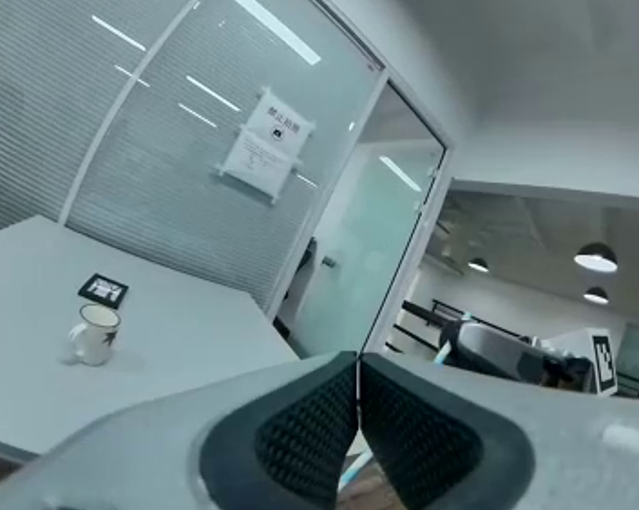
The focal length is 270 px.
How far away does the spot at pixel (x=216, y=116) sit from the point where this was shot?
116.3 cm
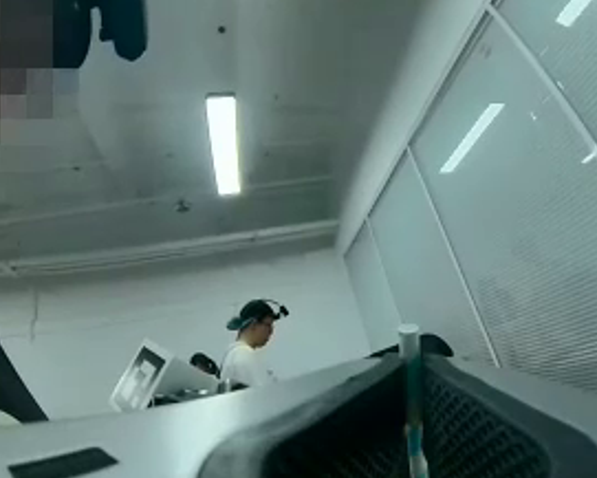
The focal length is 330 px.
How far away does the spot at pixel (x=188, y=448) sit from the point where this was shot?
7.4 cm
